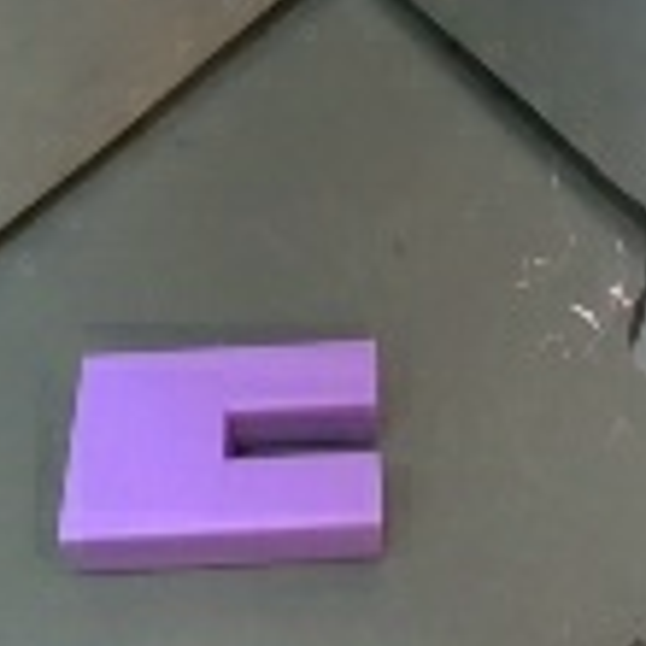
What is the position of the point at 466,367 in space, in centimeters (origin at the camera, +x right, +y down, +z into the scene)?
(5.3, 1.2, 33.1)

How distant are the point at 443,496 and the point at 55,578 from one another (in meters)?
0.13

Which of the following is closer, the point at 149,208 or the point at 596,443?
the point at 596,443

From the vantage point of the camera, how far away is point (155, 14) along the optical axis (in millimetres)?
384

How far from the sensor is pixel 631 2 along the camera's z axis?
1.139 feet

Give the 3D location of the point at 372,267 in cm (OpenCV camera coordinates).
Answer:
(2.0, -1.6, 35.4)

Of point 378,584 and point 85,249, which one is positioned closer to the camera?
point 378,584

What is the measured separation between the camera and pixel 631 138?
0.35 metres

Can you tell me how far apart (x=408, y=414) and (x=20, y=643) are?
13.8 cm

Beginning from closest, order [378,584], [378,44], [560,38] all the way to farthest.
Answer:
[378,584]
[560,38]
[378,44]

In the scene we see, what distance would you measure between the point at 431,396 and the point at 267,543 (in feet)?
0.24

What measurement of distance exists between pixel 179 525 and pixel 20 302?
0.361ft

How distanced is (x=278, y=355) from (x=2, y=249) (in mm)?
125

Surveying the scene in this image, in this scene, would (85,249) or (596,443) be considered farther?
(85,249)

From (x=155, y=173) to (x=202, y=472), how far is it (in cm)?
12.0

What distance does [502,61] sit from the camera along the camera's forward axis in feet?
1.25

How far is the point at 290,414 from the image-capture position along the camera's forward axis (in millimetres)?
307

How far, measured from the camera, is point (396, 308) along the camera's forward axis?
34.4 cm

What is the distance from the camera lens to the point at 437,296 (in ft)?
1.13

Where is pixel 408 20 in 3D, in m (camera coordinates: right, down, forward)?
(0.039, -0.103, 0.411)

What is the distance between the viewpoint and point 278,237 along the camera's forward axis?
1.190ft

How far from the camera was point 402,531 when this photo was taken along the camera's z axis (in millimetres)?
305

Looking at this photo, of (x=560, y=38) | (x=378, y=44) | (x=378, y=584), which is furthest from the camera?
(x=378, y=44)
